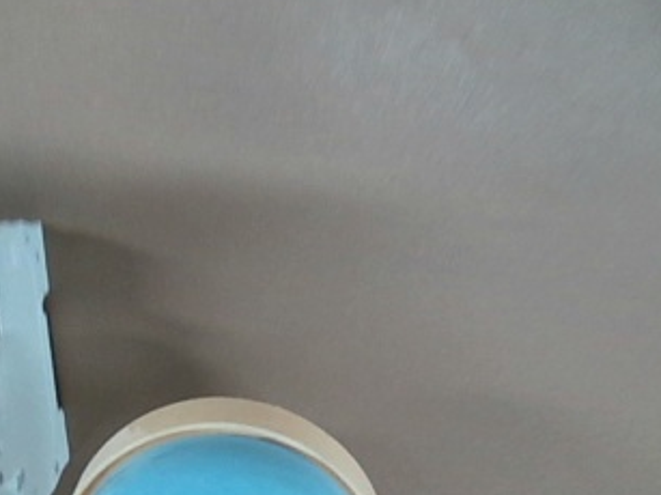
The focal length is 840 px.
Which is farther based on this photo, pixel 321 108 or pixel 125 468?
pixel 321 108

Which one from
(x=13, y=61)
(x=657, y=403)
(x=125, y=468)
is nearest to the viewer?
(x=125, y=468)

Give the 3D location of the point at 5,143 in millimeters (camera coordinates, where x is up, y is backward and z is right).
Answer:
(30, -231, -92)

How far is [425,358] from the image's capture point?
244 mm

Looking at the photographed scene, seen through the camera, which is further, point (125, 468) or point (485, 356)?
point (485, 356)

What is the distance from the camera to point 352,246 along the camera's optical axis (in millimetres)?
239

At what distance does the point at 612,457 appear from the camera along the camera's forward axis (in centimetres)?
25.1

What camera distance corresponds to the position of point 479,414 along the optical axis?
247mm

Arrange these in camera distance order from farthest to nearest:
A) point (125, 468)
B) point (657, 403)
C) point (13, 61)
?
point (657, 403)
point (13, 61)
point (125, 468)

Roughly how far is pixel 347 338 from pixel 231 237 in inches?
1.76

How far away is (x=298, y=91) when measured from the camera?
0.232 meters

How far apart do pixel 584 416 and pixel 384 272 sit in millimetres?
74

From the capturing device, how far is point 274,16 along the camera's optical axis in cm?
22.9

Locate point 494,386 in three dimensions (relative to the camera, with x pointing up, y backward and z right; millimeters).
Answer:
(-41, -246, 48)

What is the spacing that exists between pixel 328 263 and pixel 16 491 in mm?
103

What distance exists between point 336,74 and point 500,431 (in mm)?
114

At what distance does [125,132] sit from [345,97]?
6.2cm

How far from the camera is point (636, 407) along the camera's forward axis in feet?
0.817

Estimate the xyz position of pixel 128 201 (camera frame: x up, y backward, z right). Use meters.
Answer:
(0.013, -0.235, -0.058)

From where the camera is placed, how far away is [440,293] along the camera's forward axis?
0.793 ft

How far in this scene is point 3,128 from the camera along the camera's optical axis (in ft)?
0.756

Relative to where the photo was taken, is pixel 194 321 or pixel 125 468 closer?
pixel 125 468

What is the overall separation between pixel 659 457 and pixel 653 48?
0.118m
